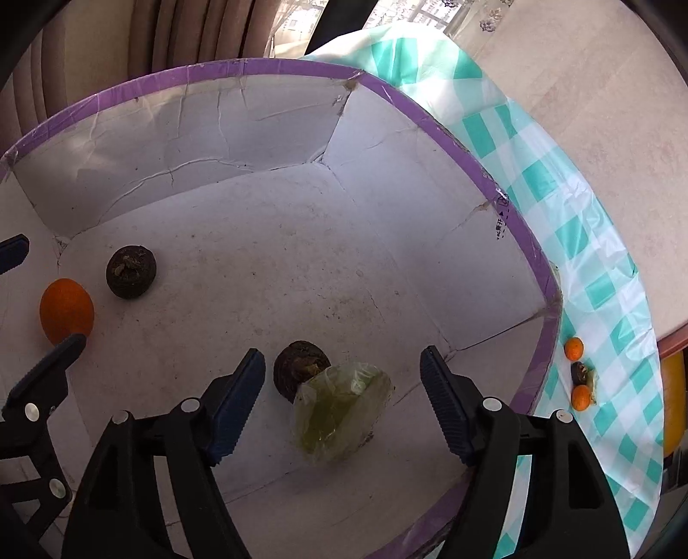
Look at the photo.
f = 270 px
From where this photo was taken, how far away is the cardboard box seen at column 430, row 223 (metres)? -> 0.206 metres.
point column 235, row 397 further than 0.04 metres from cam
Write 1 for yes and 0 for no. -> 1
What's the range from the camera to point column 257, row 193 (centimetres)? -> 22.5 centimetres.
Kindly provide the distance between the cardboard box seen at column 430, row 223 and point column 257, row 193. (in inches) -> 6.1 inches.
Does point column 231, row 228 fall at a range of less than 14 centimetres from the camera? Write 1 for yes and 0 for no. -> 0
